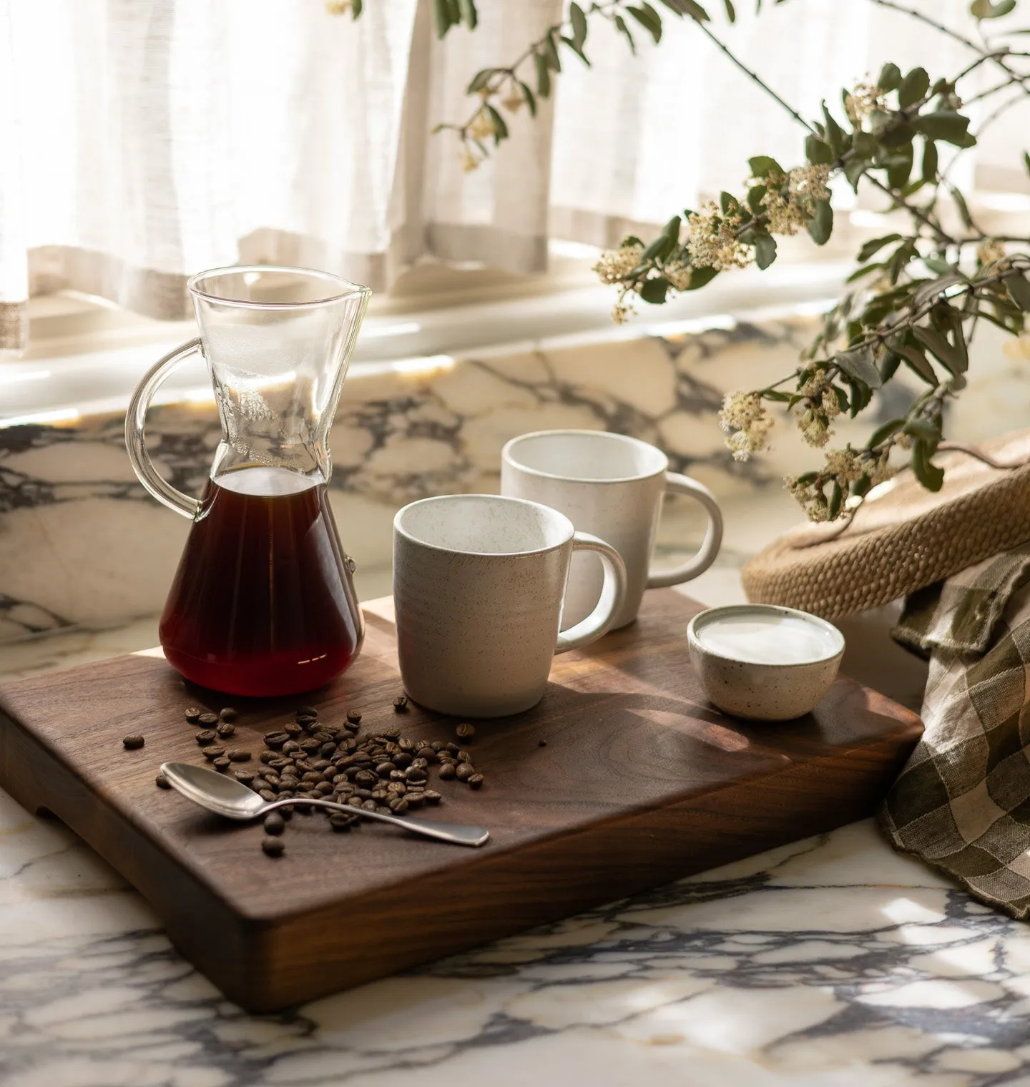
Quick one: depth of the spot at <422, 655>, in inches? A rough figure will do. Around 41 inches
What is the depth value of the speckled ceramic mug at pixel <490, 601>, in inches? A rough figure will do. Around 40 inches
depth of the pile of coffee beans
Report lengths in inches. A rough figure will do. Around 39 inches
